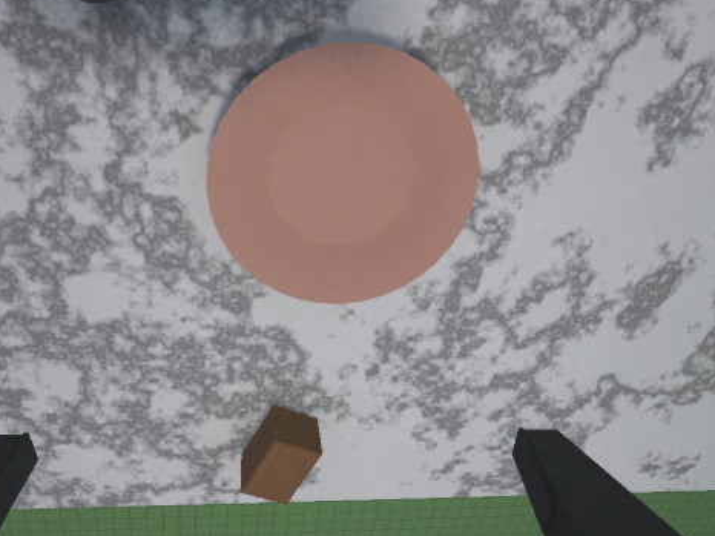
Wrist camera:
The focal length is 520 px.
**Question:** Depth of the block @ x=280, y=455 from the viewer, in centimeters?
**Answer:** Maybe 41.9 cm.

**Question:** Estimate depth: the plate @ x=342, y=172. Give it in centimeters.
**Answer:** Looks like 35.1 cm.

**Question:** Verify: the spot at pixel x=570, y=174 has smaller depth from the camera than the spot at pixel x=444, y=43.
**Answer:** nope

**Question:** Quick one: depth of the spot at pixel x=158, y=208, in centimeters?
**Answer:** Somewhere near 34.4 cm.

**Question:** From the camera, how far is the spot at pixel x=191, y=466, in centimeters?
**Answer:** Around 46.5 cm.

